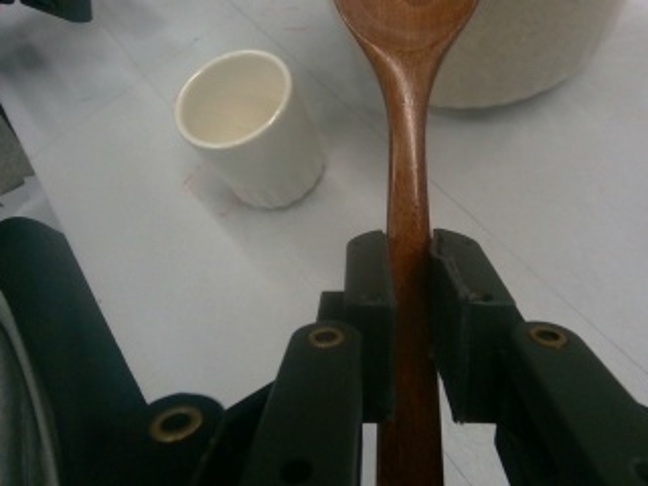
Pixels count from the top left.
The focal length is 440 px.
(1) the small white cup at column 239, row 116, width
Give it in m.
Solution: 0.055 m.
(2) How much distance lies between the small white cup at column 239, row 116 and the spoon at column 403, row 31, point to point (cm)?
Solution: 17.9 cm.
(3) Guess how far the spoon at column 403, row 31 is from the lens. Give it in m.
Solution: 0.108 m.
